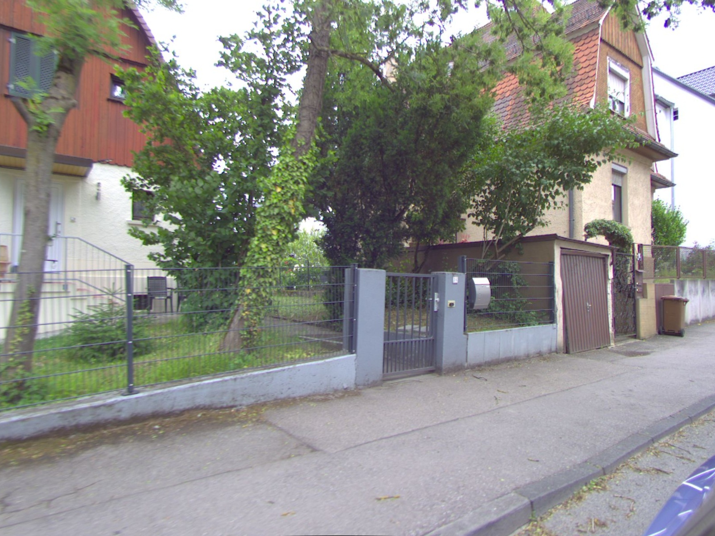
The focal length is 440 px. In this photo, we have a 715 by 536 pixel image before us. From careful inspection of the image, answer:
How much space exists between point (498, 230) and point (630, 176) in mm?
7481

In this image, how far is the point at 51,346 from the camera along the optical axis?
611cm

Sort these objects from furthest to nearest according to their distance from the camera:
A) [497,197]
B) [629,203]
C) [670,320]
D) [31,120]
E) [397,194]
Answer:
[629,203]
[670,320]
[497,197]
[397,194]
[31,120]

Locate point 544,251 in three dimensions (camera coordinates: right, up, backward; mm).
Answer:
(3478, 298, -8397)

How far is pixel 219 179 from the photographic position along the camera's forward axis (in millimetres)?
7126

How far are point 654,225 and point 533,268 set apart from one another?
9.60m

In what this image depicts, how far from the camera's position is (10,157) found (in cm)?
904

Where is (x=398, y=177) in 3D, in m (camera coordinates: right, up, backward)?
(0.80, 1.72, -8.76)

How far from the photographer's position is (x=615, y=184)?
13756mm

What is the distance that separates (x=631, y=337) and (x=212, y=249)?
30.3 feet

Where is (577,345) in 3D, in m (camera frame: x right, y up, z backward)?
(4.05, -1.38, -8.39)

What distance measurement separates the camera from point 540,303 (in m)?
8.40

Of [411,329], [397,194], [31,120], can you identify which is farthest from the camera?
[397,194]

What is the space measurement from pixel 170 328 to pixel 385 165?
4.58 metres

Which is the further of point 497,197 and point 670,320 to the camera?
point 670,320

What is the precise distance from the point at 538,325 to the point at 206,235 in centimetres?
585

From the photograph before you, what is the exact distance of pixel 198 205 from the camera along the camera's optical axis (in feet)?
23.3

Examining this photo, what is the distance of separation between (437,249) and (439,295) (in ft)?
14.0

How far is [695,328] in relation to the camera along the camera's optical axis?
1162cm

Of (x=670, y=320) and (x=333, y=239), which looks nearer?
(x=333, y=239)

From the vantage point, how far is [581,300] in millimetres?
8721

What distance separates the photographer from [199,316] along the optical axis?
6854mm
